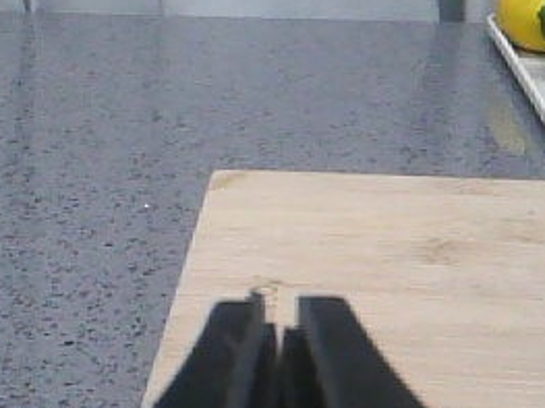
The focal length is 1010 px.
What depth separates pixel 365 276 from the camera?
31.4 centimetres

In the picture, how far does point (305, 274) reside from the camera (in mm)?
315

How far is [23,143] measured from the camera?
461 millimetres

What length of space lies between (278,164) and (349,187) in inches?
2.79

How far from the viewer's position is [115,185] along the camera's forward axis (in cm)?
41.8

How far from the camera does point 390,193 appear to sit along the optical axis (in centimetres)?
37.1

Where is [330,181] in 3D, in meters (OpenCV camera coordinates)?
(0.022, -0.009, 0.382)

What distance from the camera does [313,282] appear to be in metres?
0.31

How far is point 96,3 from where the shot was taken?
0.68 meters

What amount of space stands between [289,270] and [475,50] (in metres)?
0.34

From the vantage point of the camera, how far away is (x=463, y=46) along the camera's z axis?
0.62 meters

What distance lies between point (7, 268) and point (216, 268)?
80 mm

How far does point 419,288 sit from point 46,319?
4.54 inches

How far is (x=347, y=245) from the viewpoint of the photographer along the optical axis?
0.33 metres

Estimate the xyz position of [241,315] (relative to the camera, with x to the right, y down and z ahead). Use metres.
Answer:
(-0.004, 0.013, 0.117)

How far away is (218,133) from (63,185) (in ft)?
0.29

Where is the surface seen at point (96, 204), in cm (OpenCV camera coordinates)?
(-6.9, 0.0, 40.0)
